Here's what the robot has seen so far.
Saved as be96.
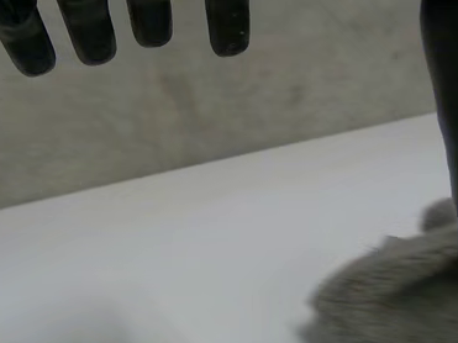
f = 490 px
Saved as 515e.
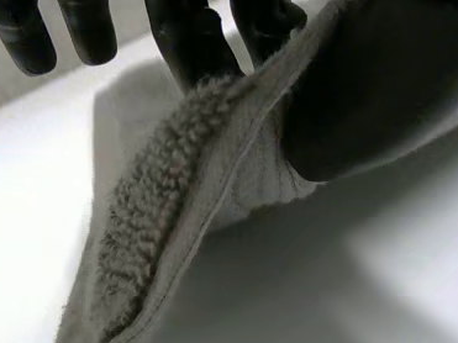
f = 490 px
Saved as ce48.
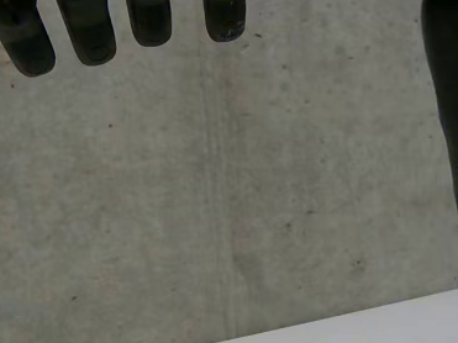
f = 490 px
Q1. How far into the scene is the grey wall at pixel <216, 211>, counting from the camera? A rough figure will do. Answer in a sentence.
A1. From the lens, the grey wall at pixel <216, 211> is about 67 cm away.

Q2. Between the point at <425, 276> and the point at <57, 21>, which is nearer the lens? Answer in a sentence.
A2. Depth-wise, of the point at <57, 21> and the point at <425, 276>, the nearer is the point at <57, 21>.

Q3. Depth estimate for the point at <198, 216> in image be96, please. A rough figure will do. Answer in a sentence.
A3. The range from the camera to the point at <198, 216> in image be96 is 47 cm.

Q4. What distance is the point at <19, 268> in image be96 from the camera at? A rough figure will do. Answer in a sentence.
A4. The camera's distance to the point at <19, 268> in image be96 comes out to 40 cm.

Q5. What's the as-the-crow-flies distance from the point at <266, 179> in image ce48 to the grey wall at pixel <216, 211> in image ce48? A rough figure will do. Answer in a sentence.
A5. In the real scene, the point at <266, 179> in image ce48 and the grey wall at pixel <216, 211> in image ce48 are separated by 9 cm, point to point.

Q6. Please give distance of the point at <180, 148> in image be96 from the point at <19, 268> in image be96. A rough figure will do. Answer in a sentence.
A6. The distance separating the point at <180, 148> in image be96 and the point at <19, 268> in image be96 is roughly 29 cm.

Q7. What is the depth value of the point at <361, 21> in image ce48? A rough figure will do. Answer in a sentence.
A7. The depth of the point at <361, 21> in image ce48 is 73 cm.

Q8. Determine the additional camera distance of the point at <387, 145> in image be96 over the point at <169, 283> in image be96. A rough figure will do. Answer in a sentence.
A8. With the point at <169, 283> in image be96 set to zero depth, the point at <387, 145> in image be96 sits at 30 cm.

